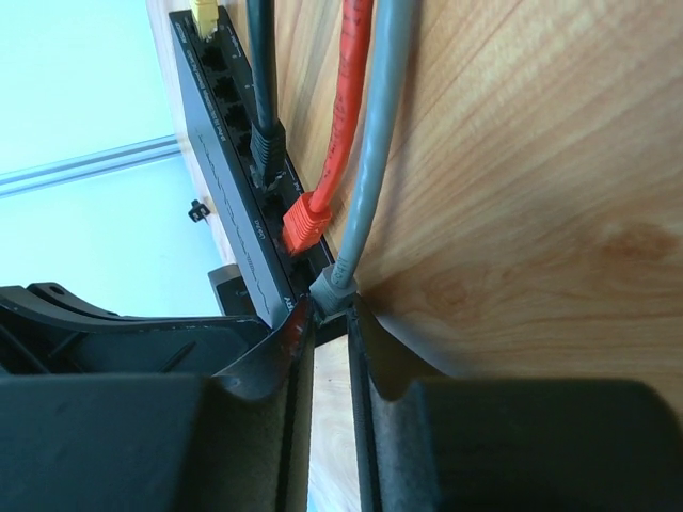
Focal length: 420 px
Prompt: Which one's nearer, the surface at (398, 66) or the surface at (50, 336)?
Response: surface at (398, 66)

Prompt: Check which of the surface at (27, 368) and the surface at (148, 249) is farther from the camera.
Response: surface at (148, 249)

Prompt: Which sits further from the lens, the surface at (220, 228) or the surface at (77, 226)?
Response: surface at (77, 226)

Prompt: Distance of the surface at (148, 249) relative to the surface at (50, 336), in centimeters?
Response: 60.2

Prompt: Kindly provide the distance between the surface at (398, 66) and the surface at (27, 368). I need it in centimeters.
Response: 19.2

Prompt: what is distance of the surface at (153, 25) to the camera
I need it in centimeters.
Response: 48.7

